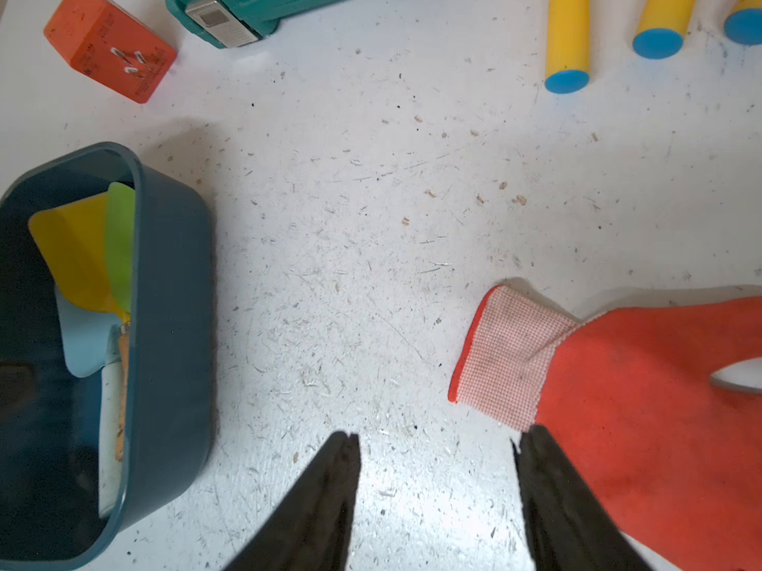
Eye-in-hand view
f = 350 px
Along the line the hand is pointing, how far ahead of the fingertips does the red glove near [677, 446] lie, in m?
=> 0.045 metres
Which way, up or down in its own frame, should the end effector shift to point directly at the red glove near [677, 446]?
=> down
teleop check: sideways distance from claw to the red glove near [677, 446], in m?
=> right 0.113 metres
